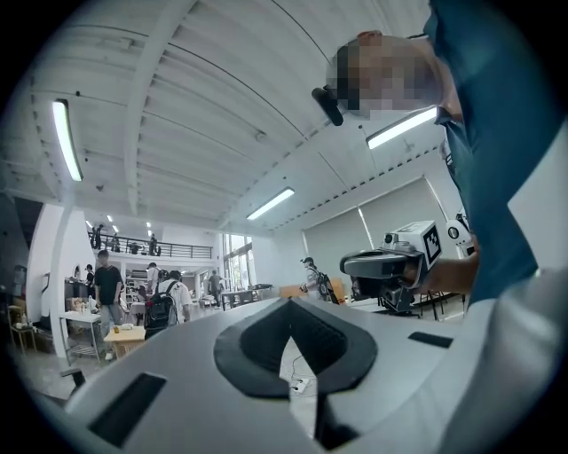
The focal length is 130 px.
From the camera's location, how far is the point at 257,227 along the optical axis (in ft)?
13.420

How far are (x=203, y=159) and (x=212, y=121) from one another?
22.19 inches

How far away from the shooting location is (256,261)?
197.63 inches

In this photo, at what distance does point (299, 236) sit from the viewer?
3.900 m

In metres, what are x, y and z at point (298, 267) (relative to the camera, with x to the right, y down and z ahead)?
(0.383, 1.096, 3.817)

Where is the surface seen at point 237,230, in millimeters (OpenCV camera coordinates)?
(-1312, 28, 3528)

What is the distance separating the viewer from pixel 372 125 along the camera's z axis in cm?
136.9

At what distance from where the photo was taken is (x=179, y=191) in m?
1.908

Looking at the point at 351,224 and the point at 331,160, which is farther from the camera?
the point at 351,224

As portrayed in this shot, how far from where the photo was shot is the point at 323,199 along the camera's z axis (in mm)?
3175

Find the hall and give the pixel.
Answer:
[109,288]

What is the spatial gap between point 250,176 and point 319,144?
1147 mm

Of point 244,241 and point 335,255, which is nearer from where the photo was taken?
point 335,255

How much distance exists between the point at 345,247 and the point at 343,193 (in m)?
1.355

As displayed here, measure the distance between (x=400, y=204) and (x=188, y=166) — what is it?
4015 millimetres

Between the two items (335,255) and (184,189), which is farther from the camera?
(335,255)

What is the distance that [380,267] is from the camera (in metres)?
0.162

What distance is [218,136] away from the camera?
1263 millimetres
